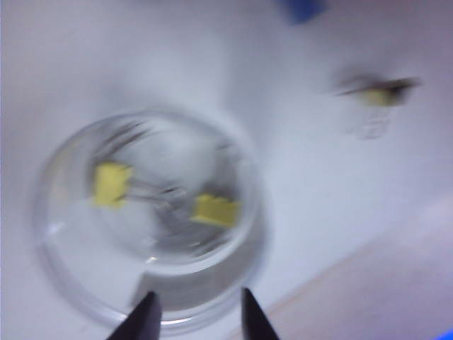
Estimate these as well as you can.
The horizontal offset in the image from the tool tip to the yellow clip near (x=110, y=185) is 6.1 cm left.
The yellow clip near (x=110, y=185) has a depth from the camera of 18.2 cm.
